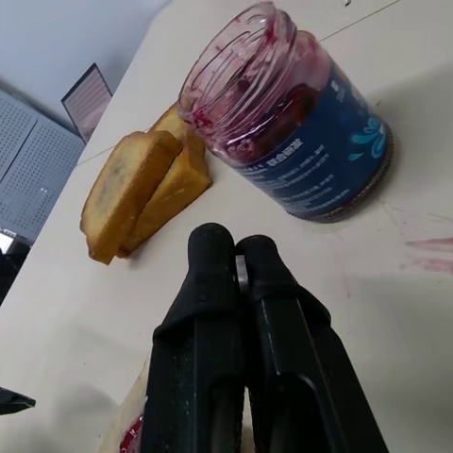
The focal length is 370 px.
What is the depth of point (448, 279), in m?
0.120
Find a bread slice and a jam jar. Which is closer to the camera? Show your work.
Bread slice: at (137, 165), depth ~ 29.2 cm
Jam jar: at (267, 98), depth ~ 12.4 cm
Depths: 12.4 < 29.2
Closer: jam jar
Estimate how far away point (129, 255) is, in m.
0.319
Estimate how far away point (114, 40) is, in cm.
90.1
